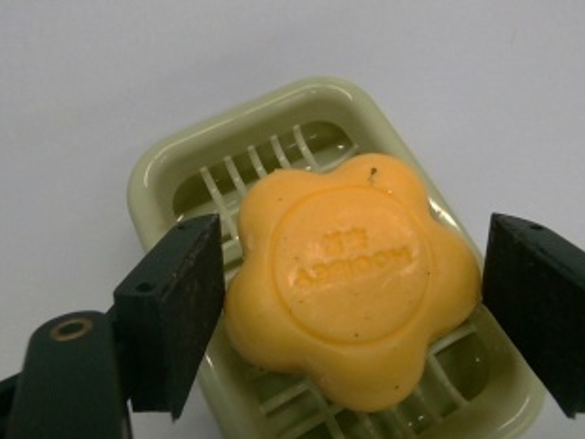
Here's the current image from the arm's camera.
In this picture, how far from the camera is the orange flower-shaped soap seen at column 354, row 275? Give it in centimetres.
Close to 9.3cm.
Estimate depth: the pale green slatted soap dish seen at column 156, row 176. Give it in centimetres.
12.7cm, roughly.
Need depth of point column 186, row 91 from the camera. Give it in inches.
Around 6.9in.
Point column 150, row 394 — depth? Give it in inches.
Approximately 2.7in.
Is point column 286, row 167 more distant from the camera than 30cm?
No.
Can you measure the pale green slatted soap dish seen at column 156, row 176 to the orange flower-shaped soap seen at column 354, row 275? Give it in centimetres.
Roughly 7.0cm in a straight line.
